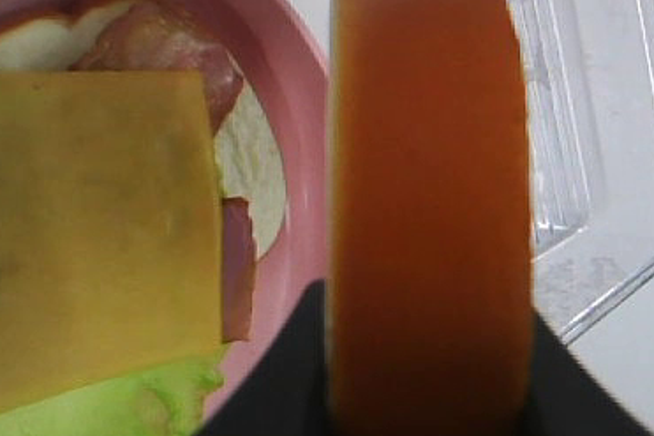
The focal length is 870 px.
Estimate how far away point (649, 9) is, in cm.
37.4
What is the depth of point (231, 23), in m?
0.262
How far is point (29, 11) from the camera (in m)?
0.232
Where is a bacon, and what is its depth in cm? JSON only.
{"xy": [150, 36], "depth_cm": 23.8}
